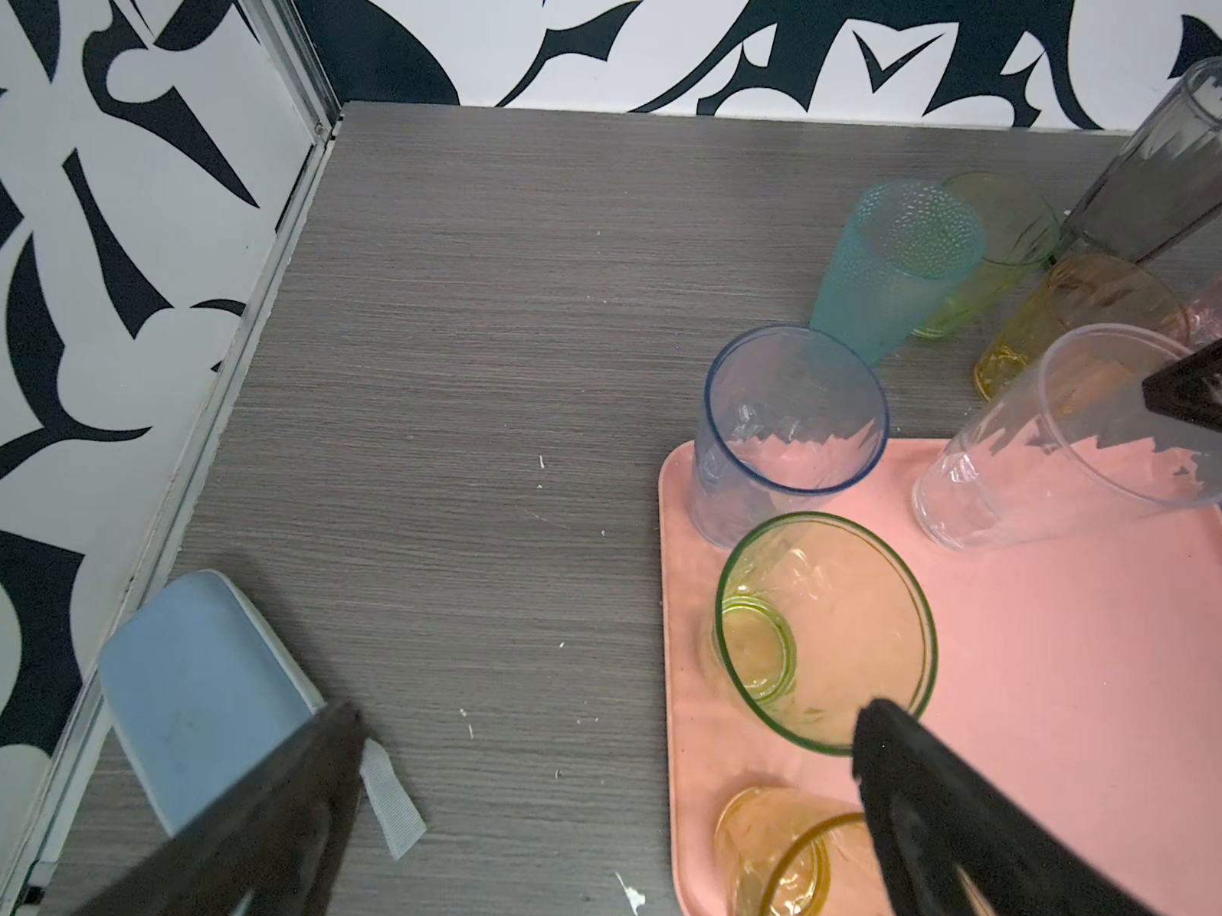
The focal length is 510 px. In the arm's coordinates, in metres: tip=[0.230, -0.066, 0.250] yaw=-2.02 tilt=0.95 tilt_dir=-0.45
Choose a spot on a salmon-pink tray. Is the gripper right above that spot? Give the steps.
Salmon-pink tray: at (1124, 700)
Spot straight below the gripper: (600, 730)
Offset right in the picture ≈ 0.320 m
Offset up in the picture ≈ 0.012 m
Picture right, in the arm's axes = (cos(yaw), sin(yaw)) = (cos(-2.02), sin(-2.02)) = (-0.434, -0.901)
Picture up, in the arm's axes = (-sin(yaw), cos(yaw)) = (0.901, -0.434)
Move = offset right × picture right + offset up × picture up = 0.320 × (-0.434, -0.901) + 0.012 × (0.901, -0.434) = (-0.128, -0.294) m
Target = tip + move = (0.230, -0.066) + (-0.128, -0.294) = (0.102, -0.360) m
Length of the move = √((-0.128)² + (-0.294)²) = 0.321 m
Lined up (within 0.02 m)? 0.321 ≥ 0.02, so no
